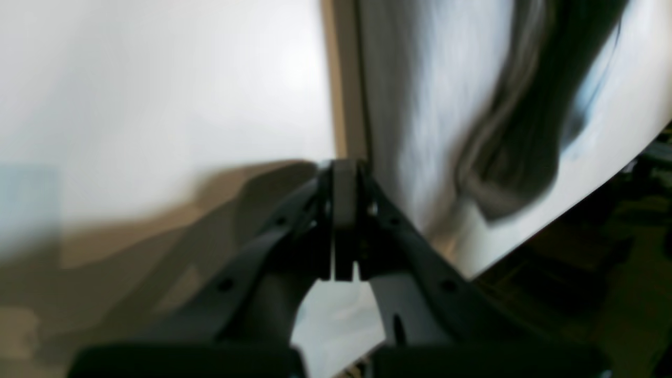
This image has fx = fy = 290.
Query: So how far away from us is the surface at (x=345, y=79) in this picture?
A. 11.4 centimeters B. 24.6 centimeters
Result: A
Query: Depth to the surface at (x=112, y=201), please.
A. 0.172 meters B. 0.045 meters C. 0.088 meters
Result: C
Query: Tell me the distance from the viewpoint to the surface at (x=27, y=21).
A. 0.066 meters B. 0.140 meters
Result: A
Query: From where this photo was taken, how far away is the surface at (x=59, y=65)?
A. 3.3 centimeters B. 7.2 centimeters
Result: B
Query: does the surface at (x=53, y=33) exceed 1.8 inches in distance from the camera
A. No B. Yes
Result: B
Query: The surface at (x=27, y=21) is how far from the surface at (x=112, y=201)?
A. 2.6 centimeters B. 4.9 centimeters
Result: B
